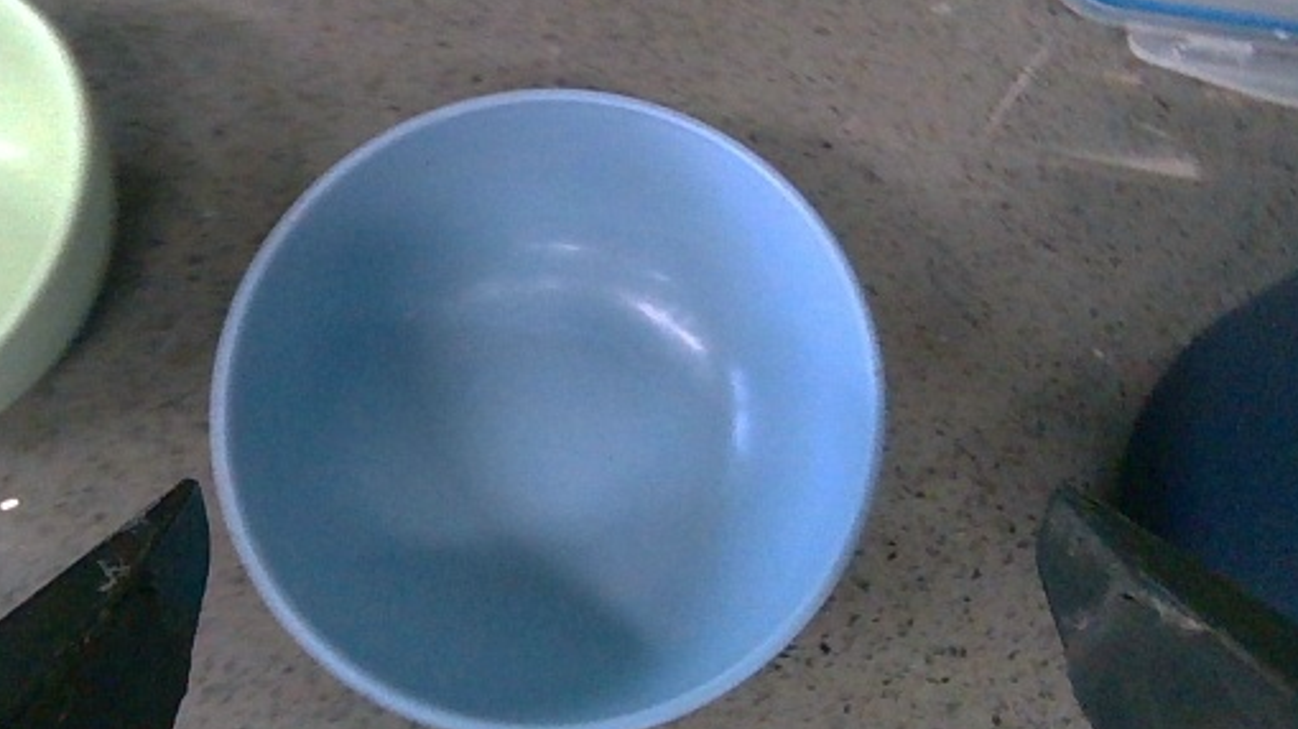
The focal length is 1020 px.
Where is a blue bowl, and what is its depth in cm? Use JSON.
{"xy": [549, 378], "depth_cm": 25.7}
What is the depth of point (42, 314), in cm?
22.8
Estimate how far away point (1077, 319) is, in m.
0.25
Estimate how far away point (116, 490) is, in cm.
26.1
